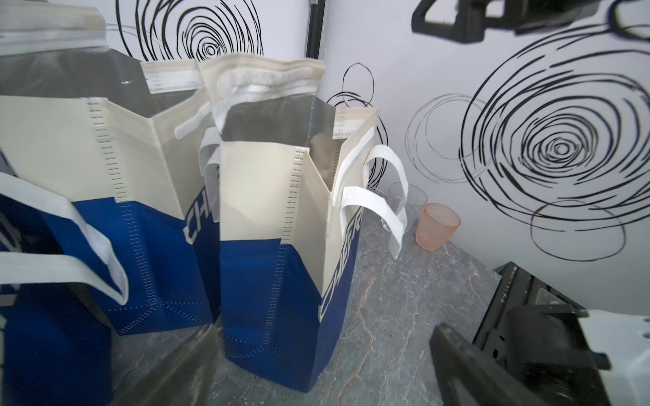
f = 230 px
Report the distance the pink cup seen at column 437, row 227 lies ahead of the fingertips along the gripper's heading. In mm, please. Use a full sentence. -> The remaining forward travel before the fingers are even with the pink cup seen at column 437, row 227 is 324 millimeters.
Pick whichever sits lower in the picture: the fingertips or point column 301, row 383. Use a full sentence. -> In the picture, point column 301, row 383 appears lower than the fingertips.
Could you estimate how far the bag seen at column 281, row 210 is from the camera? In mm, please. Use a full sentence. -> The camera sees the bag seen at column 281, row 210 at a depth of 169 millimeters.
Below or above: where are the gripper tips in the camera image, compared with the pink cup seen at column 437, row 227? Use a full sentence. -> The gripper tips appear below the pink cup seen at column 437, row 227 in the camera image.
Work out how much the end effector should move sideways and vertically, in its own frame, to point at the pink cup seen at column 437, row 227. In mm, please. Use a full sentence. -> The sideways and vertical offset from the gripper's axis to the pink cup seen at column 437, row 227 is 230 millimeters to the right and 154 millimeters down.
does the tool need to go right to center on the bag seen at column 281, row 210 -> no
